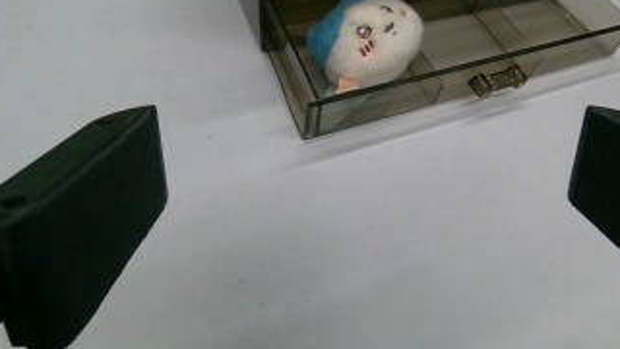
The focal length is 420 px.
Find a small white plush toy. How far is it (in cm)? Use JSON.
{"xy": [365, 37], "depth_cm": 21.5}
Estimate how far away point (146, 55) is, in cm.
24.3
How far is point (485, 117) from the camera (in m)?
0.241
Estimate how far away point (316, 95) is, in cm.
20.0
